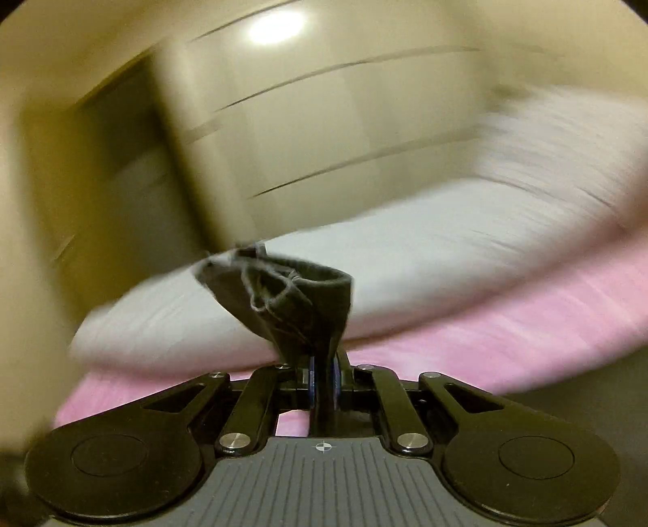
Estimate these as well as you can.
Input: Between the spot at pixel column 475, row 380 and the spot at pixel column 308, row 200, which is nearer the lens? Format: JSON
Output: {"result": "spot at pixel column 475, row 380"}
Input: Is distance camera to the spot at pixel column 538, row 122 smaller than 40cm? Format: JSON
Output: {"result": false}
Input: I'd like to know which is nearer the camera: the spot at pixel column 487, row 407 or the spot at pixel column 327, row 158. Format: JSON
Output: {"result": "spot at pixel column 487, row 407"}
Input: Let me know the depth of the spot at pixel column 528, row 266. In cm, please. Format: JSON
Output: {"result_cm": 44}
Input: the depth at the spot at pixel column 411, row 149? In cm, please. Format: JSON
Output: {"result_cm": 151}
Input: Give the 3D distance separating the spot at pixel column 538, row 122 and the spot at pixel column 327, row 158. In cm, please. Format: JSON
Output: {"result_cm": 115}
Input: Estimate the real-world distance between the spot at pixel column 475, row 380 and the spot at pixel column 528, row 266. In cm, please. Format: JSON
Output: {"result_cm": 26}
